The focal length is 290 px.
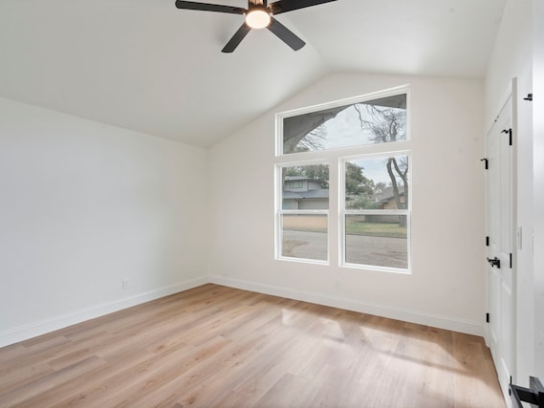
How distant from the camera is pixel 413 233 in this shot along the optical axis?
3.57 meters

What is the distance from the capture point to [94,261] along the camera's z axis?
11.9ft

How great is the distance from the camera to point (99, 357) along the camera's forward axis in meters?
2.65

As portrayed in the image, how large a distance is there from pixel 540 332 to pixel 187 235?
4.70 metres

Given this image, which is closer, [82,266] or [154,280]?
[82,266]

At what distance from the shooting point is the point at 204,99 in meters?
3.86

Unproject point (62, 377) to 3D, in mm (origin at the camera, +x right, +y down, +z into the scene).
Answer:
(-1717, 1425, 2327)

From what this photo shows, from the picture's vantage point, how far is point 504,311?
2.23 metres

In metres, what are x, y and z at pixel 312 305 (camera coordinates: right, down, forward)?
(0.55, 1.42, 4.11)

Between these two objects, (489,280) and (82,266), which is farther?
(82,266)

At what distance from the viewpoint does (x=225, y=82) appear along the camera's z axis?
11.9ft

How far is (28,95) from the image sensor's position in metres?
2.89

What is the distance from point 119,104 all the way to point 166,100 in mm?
548

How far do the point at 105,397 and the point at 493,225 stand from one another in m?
3.45

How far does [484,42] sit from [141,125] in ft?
12.9

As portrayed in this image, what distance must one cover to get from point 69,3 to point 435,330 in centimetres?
458

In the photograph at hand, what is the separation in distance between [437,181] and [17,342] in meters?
4.83

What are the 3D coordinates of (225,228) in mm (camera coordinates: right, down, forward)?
(-833, 438, 5116)

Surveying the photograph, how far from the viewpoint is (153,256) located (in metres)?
4.34

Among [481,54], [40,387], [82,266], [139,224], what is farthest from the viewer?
[139,224]

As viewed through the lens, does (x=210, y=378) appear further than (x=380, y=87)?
No

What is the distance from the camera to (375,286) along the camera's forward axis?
3771 millimetres

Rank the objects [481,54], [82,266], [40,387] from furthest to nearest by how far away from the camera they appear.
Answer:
[82,266], [481,54], [40,387]
